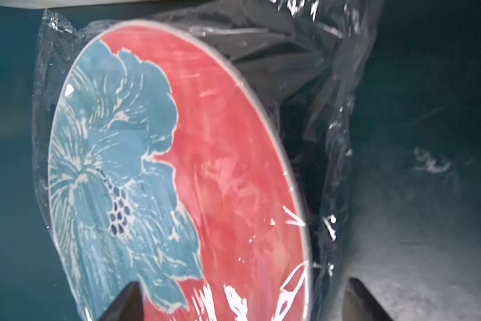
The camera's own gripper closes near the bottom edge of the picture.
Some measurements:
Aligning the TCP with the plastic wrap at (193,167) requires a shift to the left.
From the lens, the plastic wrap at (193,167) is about 17.7 cm away.
